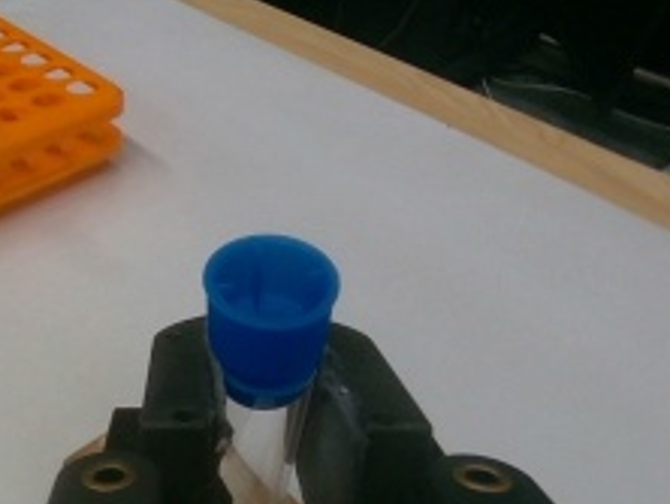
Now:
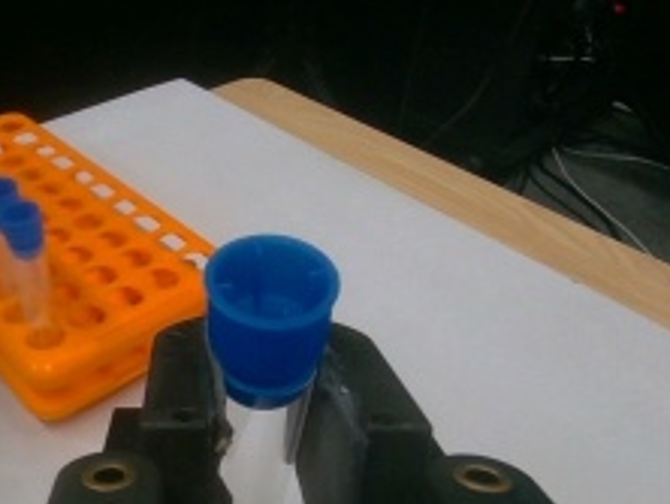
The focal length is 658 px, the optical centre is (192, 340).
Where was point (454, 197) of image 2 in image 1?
[348, 67]
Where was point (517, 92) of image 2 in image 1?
[444, 15]
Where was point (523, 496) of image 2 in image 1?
on the gripper
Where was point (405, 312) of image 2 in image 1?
[287, 150]
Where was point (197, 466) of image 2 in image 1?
on the gripper
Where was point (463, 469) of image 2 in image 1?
on the gripper
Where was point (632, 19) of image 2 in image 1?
out of view
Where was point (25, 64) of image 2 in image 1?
out of view
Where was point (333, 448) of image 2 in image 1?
on the gripper
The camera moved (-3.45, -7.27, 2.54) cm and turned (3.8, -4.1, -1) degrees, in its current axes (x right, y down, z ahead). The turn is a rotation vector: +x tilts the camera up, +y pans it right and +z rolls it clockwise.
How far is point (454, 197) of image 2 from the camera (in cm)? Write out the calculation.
In image 1: (348, 67)
Lens distortion: small
Corrected for the turn = (348, 67) rotated by (-3.8, 4.1, 1) degrees = (398, 115)
Shift in y = 115 - 197 = -82 px
Pixels from centre = 115 - 340 = -225 px
Depth = (focal length × move down - pixels from centre × move ahead) / shift = (658 × (-7.27) - (-225) × 2.54) / (-82) = (-4783.66 - (-571.5)) / (-82) = -4212.16 / (-82) = 51.4 cm
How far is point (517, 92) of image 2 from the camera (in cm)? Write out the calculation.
In image 1: (444, 15)
Lens distortion: small
Corrected for the turn = (444, 15) rotated by (-3.8, 4.1, 1) degrees = (496, 64)
Shift in y = 64 - 92 = -28 px
Pixels from centre = 64 - 340 = -276 px
Depth = (focal length × move down - pixels from centre × move ahead) / shift = (658 × (-7.27) - (-276) × 2.54) / (-28) = (-4783.66 - (-701.04)) / (-28) = -4082.62 / (-28) = 145.8 cm
